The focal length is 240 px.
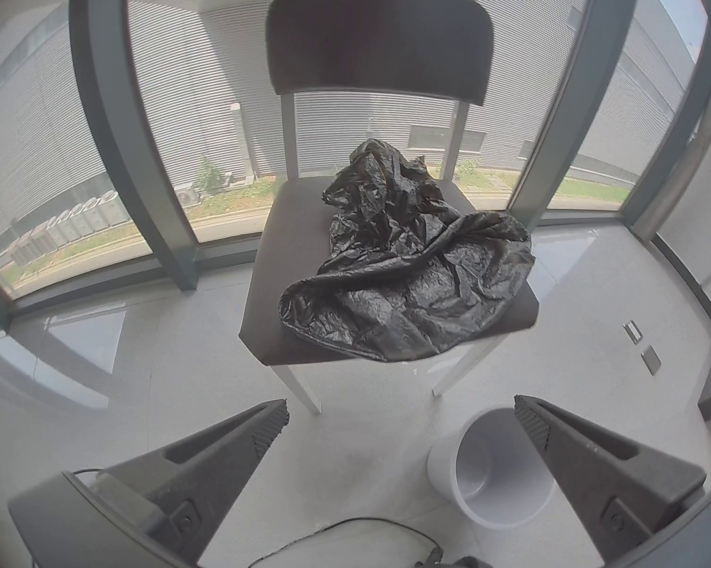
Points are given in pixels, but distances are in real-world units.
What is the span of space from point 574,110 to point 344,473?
4.627ft

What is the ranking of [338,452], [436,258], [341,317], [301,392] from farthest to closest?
1. [338,452]
2. [301,392]
3. [436,258]
4. [341,317]

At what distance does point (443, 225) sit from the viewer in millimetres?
293

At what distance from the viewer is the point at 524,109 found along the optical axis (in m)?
0.679

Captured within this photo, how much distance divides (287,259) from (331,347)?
143 mm

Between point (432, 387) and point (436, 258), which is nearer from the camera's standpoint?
point (436, 258)

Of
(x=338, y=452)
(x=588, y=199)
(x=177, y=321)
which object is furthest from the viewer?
(x=588, y=199)

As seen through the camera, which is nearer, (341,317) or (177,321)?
(341,317)

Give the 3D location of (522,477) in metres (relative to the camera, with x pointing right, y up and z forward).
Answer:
(0.338, -0.419, 0.356)

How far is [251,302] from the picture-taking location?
0.277 meters

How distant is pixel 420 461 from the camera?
50.9 centimetres

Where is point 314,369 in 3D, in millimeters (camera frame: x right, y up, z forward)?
(-119, -237, 662)

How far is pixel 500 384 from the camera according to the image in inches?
24.39

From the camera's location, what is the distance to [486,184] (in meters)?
0.953

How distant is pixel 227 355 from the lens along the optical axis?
0.673 meters

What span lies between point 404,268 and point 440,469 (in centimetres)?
41.1

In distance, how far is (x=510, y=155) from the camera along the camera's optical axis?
841 mm

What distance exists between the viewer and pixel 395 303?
0.252 metres

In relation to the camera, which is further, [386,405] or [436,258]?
[386,405]

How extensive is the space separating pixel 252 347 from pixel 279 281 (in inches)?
3.24

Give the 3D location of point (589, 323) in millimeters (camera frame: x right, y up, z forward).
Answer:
(967, -172, 731)

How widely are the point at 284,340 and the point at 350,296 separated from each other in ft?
0.266

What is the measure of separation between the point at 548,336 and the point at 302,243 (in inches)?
35.24
